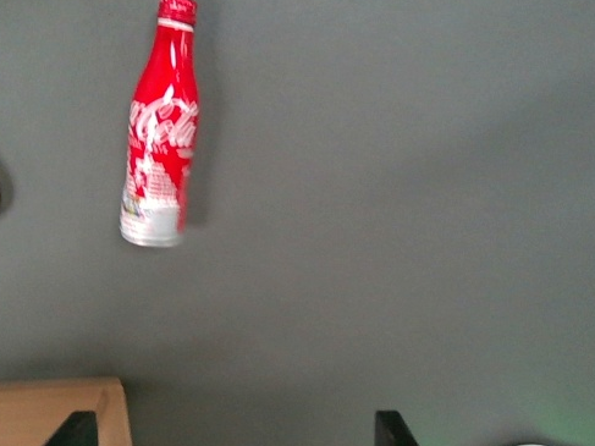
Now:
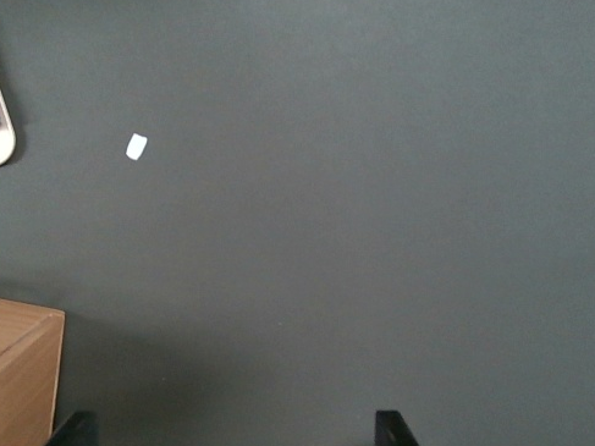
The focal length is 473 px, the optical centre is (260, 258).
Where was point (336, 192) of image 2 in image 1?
[455, 154]
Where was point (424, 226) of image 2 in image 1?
[573, 173]
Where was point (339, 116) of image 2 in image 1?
[448, 47]
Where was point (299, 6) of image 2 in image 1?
out of view
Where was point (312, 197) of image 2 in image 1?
[423, 168]
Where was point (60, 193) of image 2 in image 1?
[83, 241]
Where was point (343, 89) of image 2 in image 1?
[452, 5]
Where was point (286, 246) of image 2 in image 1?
[397, 239]
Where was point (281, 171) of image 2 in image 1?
[378, 143]
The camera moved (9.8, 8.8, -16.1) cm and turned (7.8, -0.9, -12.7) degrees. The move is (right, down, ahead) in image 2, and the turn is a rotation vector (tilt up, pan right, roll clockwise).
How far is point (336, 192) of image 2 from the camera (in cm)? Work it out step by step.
In image 1: (455, 154)
Lens distortion: small
Corrected for the turn = (455, 154) rotated by (-7.8, 0.9, 12.7) degrees = (472, 264)
Shift in x = 472 - 336 = 136 px
Pixels from centre = 472 - 260 = 212 px
Depth = (focal length · move right - pixels from centre · move ahead) / shift = (473 · 9.8 - 212 · (-16.1)) / 136 = (4635.4 - (-3413.2)) / 136 = 8048.6 / 136 = 59.2 cm
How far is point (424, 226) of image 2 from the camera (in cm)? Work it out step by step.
In image 1: (573, 173)
Lens distortion: small
Corrected for the turn = (573, 173) rotated by (-7.8, 0.9, 12.7) degrees = (586, 309)
Shift in x = 586 - 424 = 162 px
Pixels from centre = 586 - 260 = 326 px
Depth = (focal length · move right - pixels from centre · move ahead) / shift = (473 · 9.8 - 326 · (-16.1)) / 162 = (4635.4 - (-5248.6)) / 162 = 9884 / 162 = 61.0 cm
